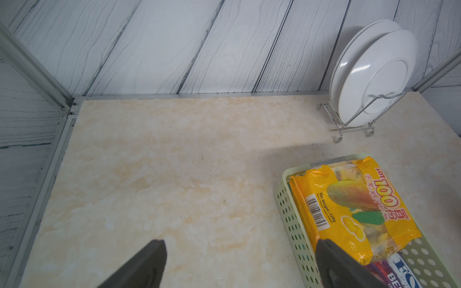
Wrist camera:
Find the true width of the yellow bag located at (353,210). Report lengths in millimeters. 158 millimeters
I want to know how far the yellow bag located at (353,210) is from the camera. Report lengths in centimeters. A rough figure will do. 24 centimeters
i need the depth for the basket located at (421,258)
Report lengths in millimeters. 264 millimeters
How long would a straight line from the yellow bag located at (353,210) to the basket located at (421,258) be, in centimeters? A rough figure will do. 16 centimeters
